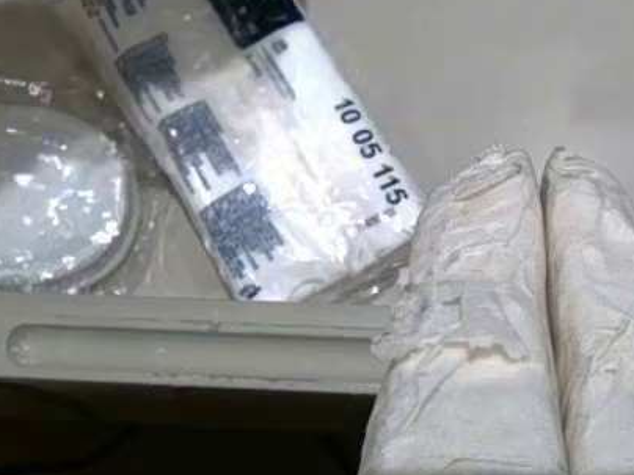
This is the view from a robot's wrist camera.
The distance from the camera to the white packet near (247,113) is 45 centimetres.
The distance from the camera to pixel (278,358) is 26 centimetres.
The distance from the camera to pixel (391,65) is 48 centimetres.
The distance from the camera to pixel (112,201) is 48 centimetres.
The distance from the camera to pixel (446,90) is 47 centimetres.
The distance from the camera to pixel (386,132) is 47 centimetres.
